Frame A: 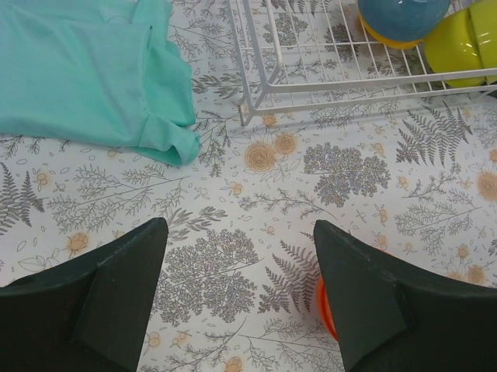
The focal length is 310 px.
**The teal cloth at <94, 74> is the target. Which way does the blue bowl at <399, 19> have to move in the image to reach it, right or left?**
left

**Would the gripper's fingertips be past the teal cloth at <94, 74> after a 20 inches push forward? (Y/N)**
Y

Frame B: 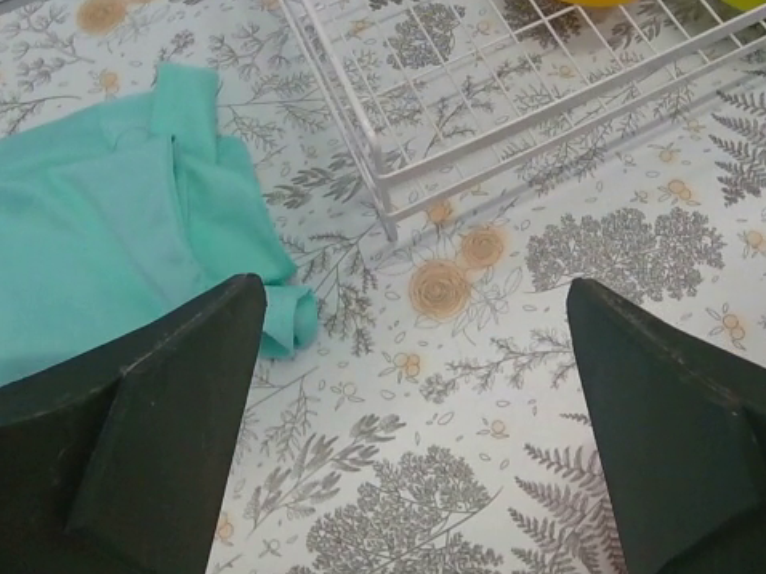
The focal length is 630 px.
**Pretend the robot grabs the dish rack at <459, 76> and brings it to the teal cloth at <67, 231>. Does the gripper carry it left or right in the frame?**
left

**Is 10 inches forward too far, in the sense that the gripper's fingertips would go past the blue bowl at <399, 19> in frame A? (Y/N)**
N

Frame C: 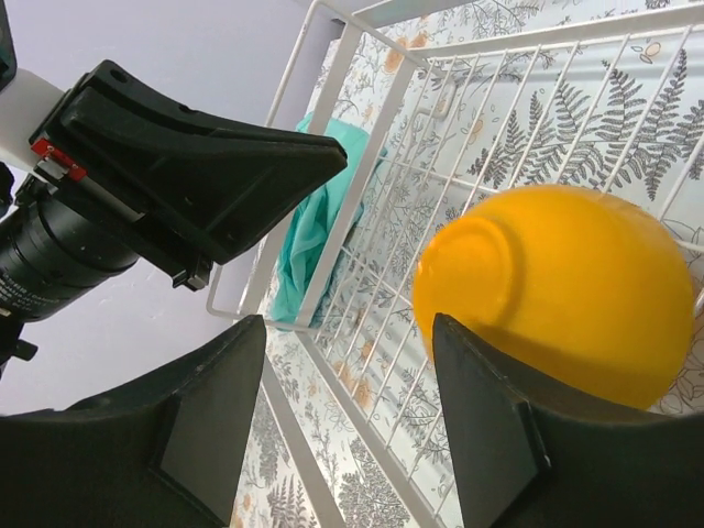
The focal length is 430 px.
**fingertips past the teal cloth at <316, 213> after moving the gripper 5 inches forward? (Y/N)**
N

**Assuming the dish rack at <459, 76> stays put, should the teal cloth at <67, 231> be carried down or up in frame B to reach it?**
up

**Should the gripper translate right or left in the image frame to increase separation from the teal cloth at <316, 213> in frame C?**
right

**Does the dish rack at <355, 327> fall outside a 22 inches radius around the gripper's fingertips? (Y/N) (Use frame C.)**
N

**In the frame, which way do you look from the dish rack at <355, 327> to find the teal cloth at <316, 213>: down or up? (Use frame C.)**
up

